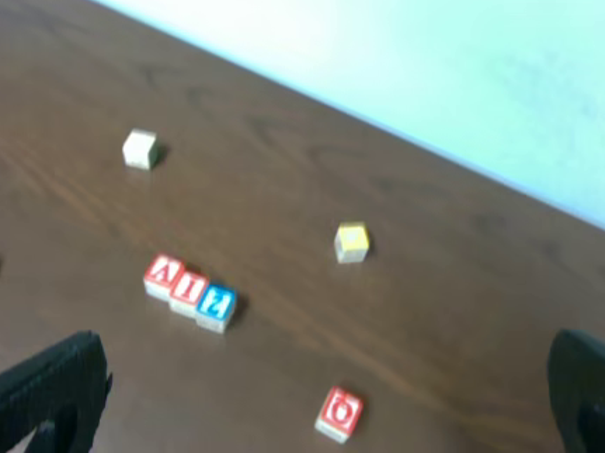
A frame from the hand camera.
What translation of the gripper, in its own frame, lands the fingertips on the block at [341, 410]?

right by 0.017 m / down by 0.259 m / forward by 0.210 m

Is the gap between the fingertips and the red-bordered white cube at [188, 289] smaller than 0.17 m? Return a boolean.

false

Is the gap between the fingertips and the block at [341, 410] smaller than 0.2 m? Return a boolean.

false

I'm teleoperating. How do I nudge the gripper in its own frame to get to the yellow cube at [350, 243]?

right by 0.031 m / down by 0.184 m / forward by 0.369 m

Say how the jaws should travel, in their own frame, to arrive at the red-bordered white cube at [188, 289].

left by 0.129 m / down by 0.192 m / forward by 0.292 m

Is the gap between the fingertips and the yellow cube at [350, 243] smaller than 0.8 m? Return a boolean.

true

